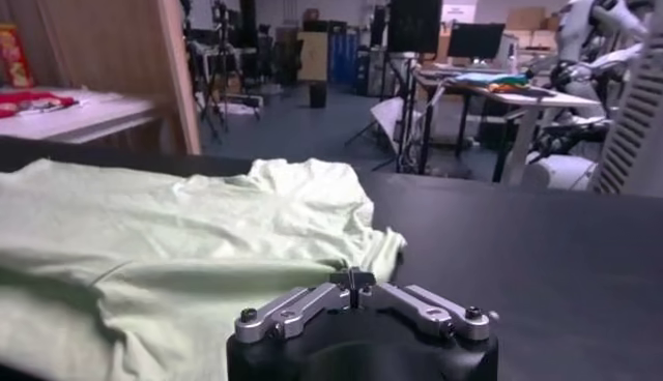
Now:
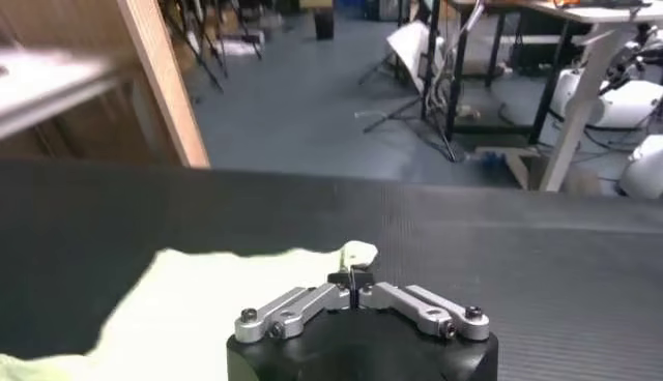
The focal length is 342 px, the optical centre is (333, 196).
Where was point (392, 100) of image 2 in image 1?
[373, 161]
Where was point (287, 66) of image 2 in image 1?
[282, 127]
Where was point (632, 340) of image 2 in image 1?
[438, 219]
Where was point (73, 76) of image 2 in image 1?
[125, 109]
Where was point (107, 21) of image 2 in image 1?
[145, 75]
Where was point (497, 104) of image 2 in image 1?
[464, 170]
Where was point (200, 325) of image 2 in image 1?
[238, 208]
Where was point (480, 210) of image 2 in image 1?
[388, 180]
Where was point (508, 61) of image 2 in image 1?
[476, 136]
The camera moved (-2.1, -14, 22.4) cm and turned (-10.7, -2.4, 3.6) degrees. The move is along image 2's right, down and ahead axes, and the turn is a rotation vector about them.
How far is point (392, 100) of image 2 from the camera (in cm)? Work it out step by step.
In image 1: (373, 161)
Lens distortion: small
With the camera's turn undone = (373, 161) rotated by (10.7, 2.4, -3.6) degrees = (385, 91)
Parallax in y = 91 - 100 = -9 px, too small to triangulate
Depth by eye ≈ 264.9 cm
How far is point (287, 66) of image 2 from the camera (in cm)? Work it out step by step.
In image 1: (282, 127)
Lens distortion: small
With the camera's turn undone = (282, 127) rotated by (10.7, 2.4, -3.6) degrees = (288, 61)
Parallax in y = 61 - 66 = -5 px, too small to triangulate
Depth by eye ≈ 360.5 cm
